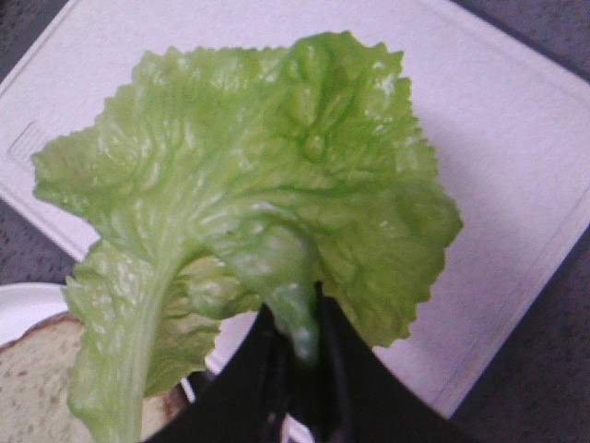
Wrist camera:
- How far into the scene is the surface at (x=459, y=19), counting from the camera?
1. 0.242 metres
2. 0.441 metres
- 1
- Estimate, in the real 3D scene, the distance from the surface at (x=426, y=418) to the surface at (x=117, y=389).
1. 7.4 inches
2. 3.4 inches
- 2
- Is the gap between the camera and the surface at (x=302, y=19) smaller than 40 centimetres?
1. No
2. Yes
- 2
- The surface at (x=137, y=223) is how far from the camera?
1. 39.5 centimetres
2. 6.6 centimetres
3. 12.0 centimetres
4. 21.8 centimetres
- 3
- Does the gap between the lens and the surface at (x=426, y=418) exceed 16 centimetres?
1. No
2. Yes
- 1
